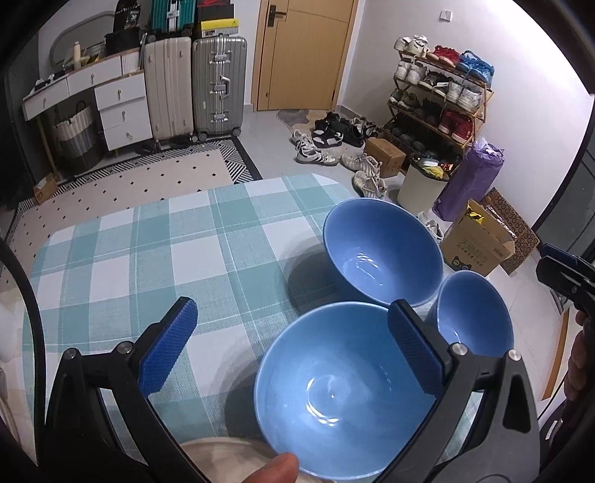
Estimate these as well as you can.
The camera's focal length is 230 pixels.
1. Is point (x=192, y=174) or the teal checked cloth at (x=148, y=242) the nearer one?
teal checked cloth at (x=148, y=242)
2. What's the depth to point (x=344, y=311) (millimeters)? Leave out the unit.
233
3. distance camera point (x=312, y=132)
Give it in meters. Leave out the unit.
2.122
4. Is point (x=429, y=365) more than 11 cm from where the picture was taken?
no
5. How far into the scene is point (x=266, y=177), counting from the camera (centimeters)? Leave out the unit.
147.8
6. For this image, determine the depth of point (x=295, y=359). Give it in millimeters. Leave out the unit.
231
